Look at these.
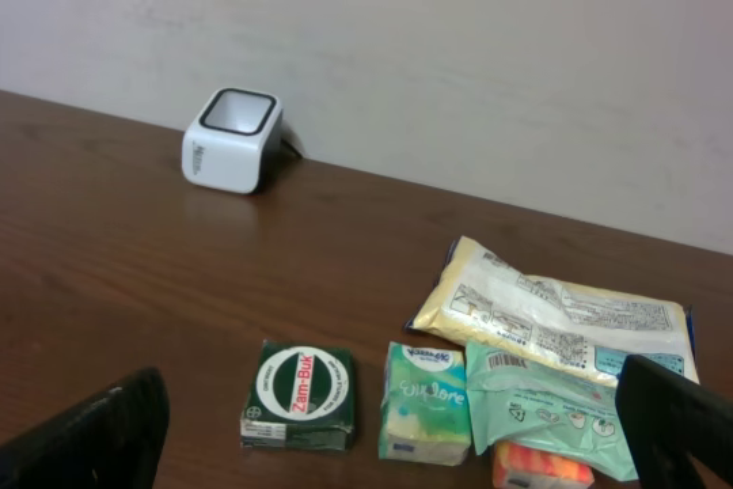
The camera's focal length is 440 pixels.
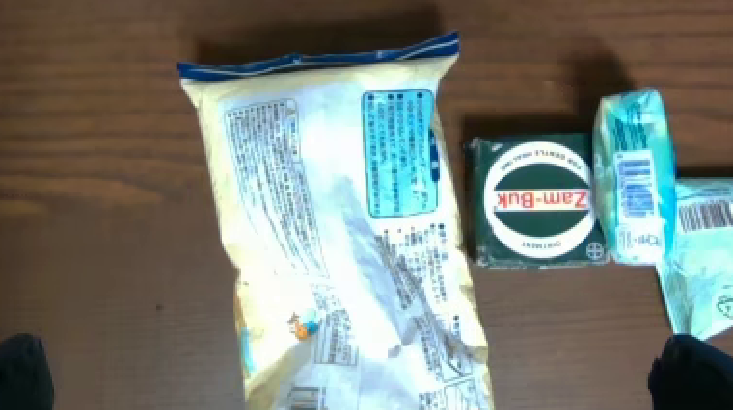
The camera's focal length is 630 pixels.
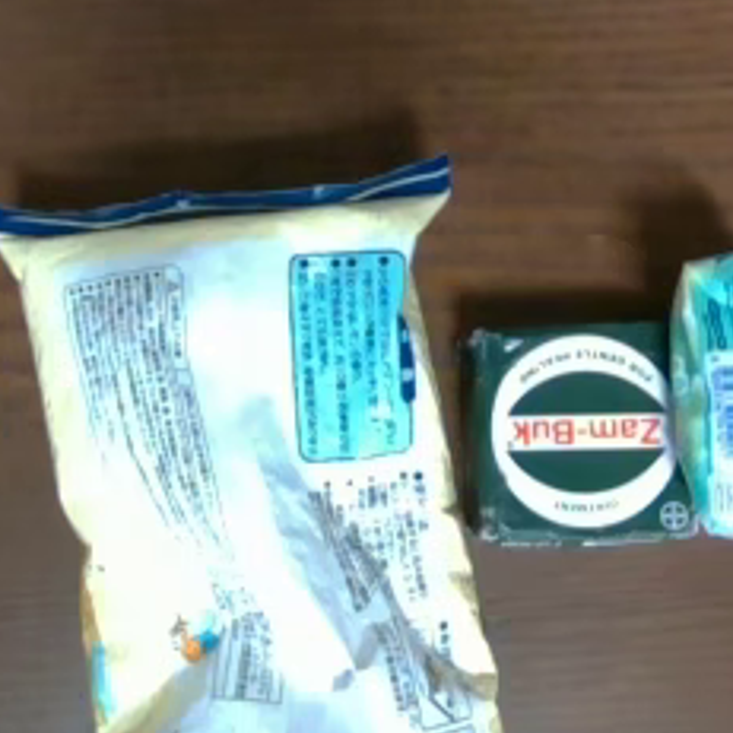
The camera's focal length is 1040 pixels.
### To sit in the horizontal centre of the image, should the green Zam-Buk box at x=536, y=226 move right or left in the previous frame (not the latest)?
Left

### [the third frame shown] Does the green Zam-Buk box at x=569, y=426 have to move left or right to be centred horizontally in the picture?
Left

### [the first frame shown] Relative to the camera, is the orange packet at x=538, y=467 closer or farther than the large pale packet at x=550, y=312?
Closer

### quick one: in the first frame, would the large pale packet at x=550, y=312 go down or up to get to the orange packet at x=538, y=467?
Down

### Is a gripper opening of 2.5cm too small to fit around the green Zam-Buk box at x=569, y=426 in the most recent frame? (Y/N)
Y

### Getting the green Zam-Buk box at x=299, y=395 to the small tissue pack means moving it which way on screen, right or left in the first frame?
Right

